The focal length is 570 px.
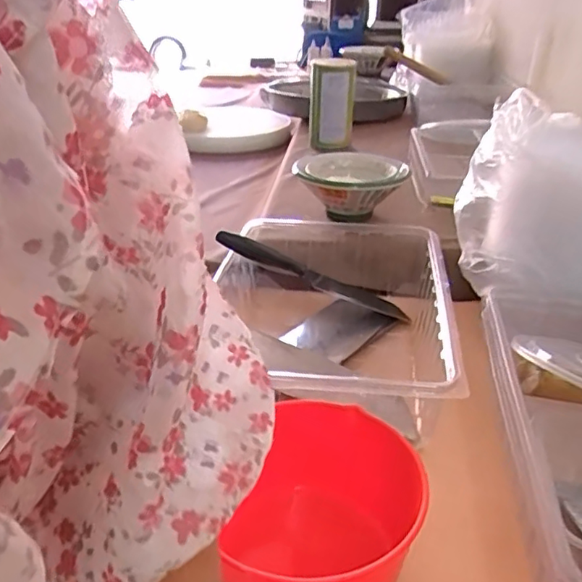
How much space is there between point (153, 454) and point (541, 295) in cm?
56.5

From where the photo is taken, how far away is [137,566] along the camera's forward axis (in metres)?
0.187

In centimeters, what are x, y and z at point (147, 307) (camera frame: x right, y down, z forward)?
(-5.3, 0.6, 21.0)

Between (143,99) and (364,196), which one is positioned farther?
(364,196)

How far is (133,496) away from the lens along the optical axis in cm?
18.6

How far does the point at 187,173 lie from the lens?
19.2 cm

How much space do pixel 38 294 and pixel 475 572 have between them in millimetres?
464

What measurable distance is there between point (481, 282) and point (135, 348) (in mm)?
576

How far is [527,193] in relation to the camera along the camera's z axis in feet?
2.047

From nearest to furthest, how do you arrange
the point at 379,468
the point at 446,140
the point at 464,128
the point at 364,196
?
the point at 379,468 < the point at 364,196 < the point at 464,128 < the point at 446,140

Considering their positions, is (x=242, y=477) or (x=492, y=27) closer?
(x=242, y=477)

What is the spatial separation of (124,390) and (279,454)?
1.080 feet

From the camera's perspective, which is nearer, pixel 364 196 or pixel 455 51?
pixel 364 196

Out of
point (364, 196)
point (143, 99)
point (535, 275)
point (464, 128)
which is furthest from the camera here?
point (464, 128)

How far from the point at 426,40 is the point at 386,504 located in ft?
5.884

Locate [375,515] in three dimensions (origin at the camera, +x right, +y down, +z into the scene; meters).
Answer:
(0.073, 0.195, 0.487)

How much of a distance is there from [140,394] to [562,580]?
0.920 feet

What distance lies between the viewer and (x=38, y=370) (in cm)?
12.1

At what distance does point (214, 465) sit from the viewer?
220 mm

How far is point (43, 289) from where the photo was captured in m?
0.110

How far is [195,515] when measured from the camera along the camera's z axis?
0.204 meters

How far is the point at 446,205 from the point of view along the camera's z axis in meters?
1.041

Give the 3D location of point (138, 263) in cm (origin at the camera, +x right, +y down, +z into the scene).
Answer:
(-5.5, -1.0, 20.6)
